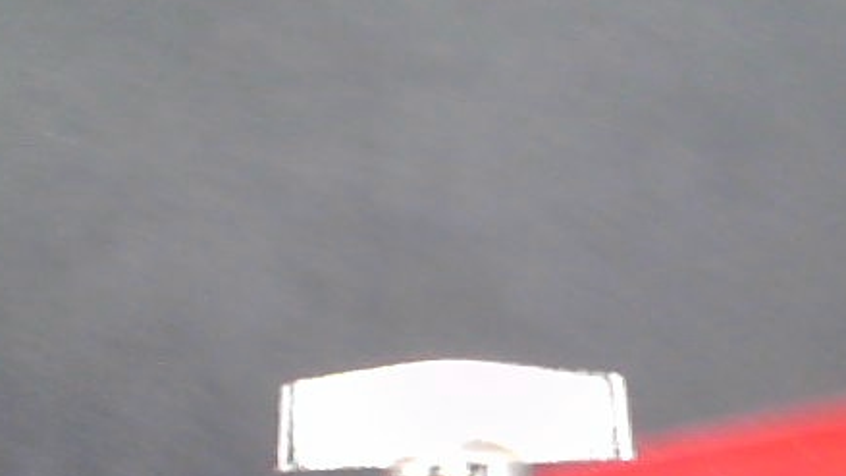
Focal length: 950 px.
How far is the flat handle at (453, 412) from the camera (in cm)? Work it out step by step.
Real size ≈ 1.2 cm
Edge pixels: (452, 362), (455, 454)
Apparent size = √((455 - 452)² + (454 - 362)²) = 92 px
Distance = focal length · real size / apparent size = 950 · 1.2 / 92 = 12.4 cm
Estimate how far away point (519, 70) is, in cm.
48.8
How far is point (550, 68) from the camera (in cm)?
48.9
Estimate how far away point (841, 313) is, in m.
0.419
